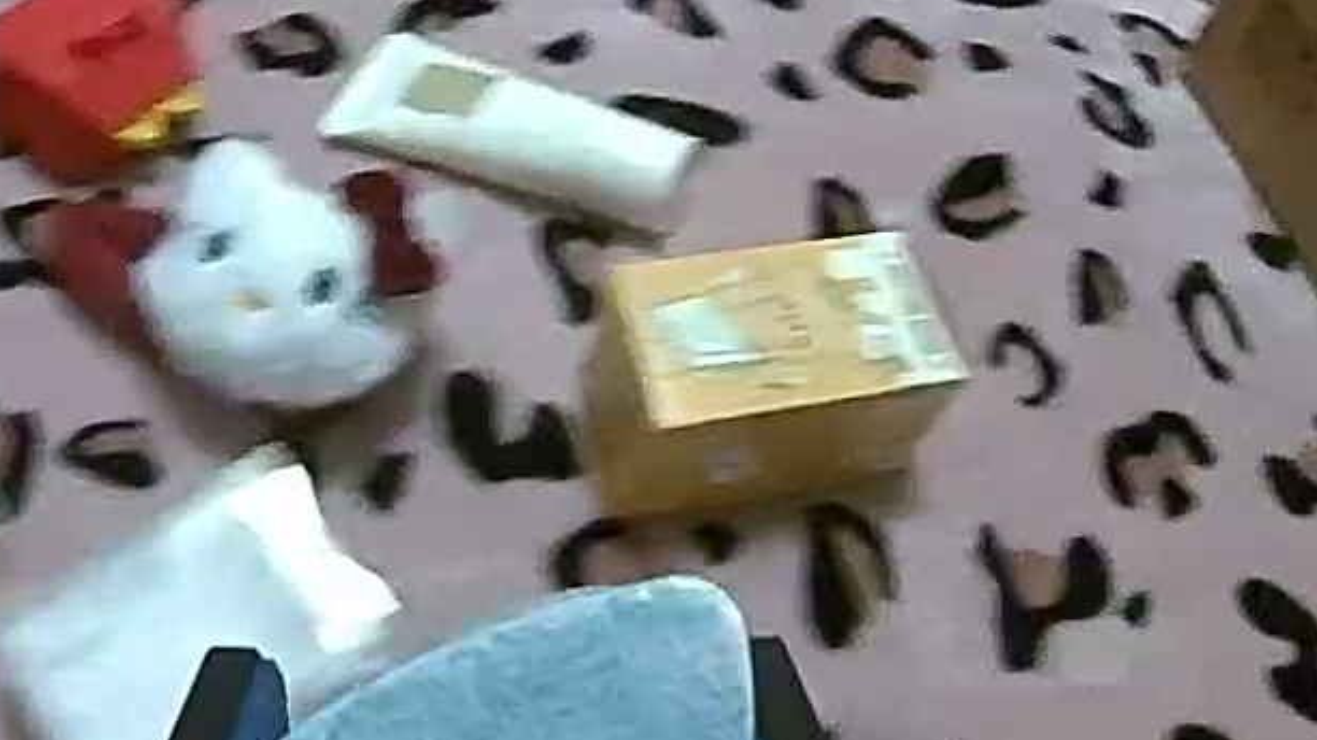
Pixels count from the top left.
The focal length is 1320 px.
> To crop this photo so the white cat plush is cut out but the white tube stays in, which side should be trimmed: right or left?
left
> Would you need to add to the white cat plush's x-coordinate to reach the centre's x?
yes
